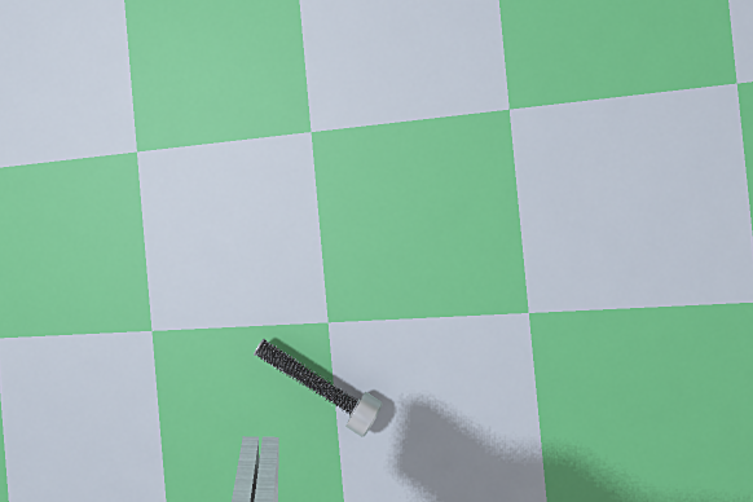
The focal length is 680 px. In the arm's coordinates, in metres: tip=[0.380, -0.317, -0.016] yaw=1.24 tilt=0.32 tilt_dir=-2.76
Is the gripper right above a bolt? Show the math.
Bolt: pixel (325, 390)
Going straight down, the gripper lands at: (319, 396)
Error right in the picture: about 0.003 m
Error up in the picture: about 0.005 m
Picture right, in the arm's axes = (cos(yaw), sin(yaw)) = (cos(1.24), sin(1.24)) = (0.325, 0.946)
Picture up, in the arm's axes = (-sin(yaw), cos(yaw)) = (-0.946, 0.325)
Move = error right * picture right + error up * picture up = 0.003 * (0.325, 0.946) + 0.005 * (-0.946, 0.325) = (-0.004, 0.004) m
Target = tip + move = (0.380, -0.317) + (-0.004, 0.004) = (0.376, -0.313) m
Length of the move = sqrt((-0.004)^2 + 0.004^2) = 0.006 m
Lined up (within 0.02 m)? 0.006 < 0.02, so yes
